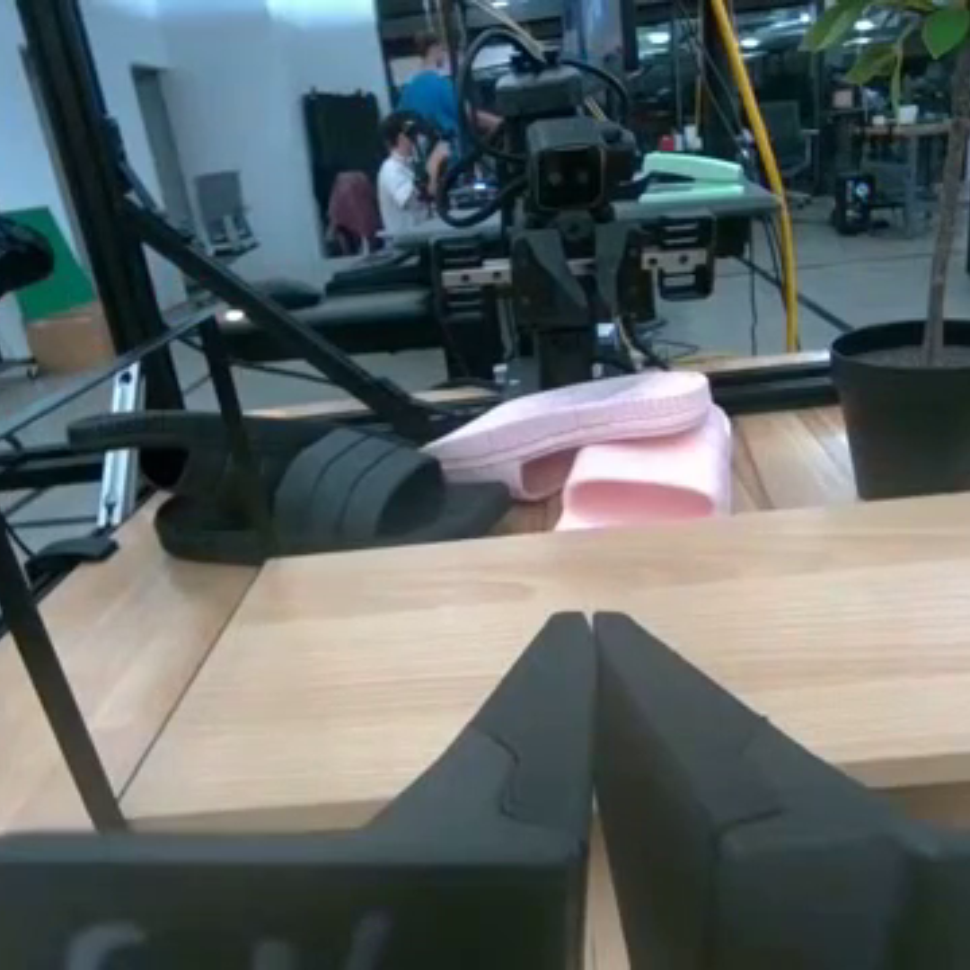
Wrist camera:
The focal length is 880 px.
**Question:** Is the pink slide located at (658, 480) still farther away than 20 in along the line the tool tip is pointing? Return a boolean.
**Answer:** false

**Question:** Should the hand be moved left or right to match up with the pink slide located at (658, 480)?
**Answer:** right

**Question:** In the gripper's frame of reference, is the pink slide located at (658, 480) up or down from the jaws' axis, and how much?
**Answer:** down 4.7 in

